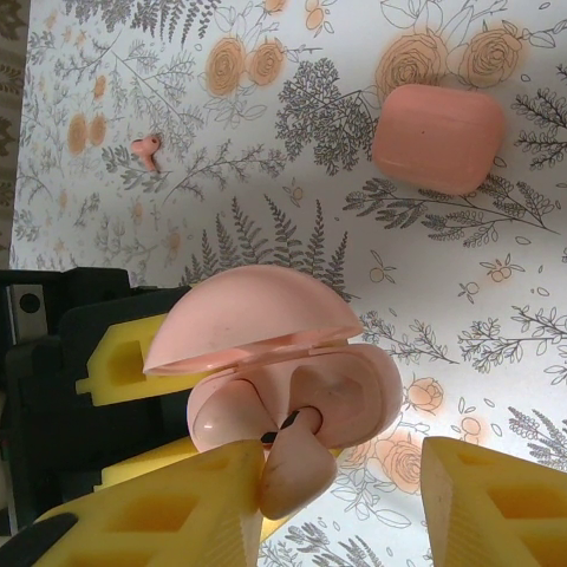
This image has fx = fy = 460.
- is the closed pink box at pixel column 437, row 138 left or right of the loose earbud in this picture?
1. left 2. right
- 2
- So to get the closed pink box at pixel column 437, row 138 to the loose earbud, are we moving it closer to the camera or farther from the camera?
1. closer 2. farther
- 2
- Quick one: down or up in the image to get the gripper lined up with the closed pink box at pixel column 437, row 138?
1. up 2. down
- 1
